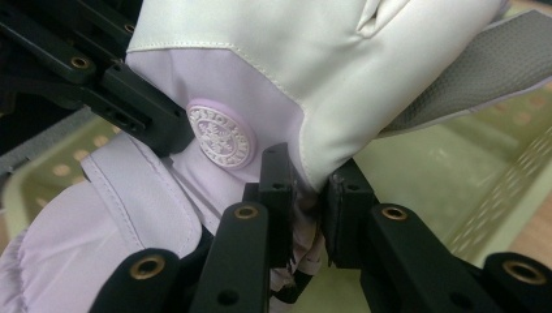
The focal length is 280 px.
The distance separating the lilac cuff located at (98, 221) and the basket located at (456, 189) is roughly 21.7 cm.
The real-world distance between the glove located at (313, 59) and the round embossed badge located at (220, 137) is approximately 4.0 cm.
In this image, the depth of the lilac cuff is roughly 10.4 cm.
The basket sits 20.0 cm from the camera.
